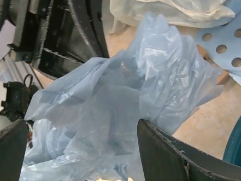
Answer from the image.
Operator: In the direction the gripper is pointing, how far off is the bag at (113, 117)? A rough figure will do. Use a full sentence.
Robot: Counting only the direction the gripper points, the bag at (113, 117) is ahead of the jaw tips by 1cm.
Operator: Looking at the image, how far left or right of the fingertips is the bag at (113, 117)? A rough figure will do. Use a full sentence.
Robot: The arm's lateral step to align the jaws with the bag at (113, 117) is 2cm right.
